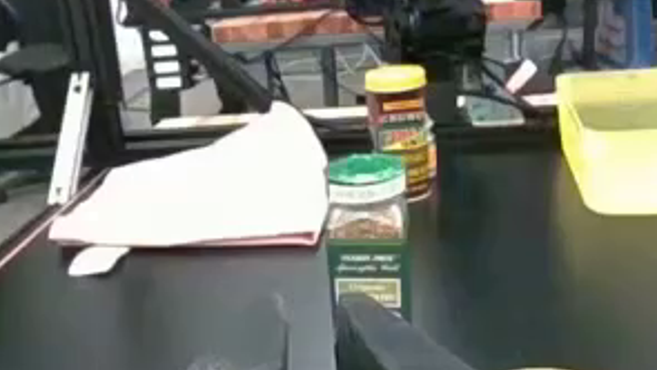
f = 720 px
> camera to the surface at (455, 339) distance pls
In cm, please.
The camera is 42.0cm from the surface at (455, 339).
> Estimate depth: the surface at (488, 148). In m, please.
0.739m or so.
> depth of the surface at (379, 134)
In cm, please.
Roughly 61.4cm.
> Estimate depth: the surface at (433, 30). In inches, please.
The camera is 27.7in from the surface at (433, 30).
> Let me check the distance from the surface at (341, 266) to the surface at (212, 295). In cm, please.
13.6cm
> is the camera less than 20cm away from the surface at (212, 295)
No.
